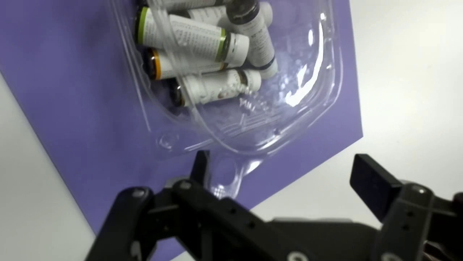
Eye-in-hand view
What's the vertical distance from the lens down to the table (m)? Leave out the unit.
0.223
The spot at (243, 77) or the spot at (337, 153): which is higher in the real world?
spot at (243, 77)
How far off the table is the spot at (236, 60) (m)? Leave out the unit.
0.050
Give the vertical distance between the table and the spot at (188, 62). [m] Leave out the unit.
0.033
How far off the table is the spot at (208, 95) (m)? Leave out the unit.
0.025
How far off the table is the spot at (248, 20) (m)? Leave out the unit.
0.055
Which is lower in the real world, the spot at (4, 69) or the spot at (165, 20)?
spot at (4, 69)
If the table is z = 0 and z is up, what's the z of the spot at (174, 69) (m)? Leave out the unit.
0.028
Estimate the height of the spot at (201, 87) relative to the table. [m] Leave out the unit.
0.027
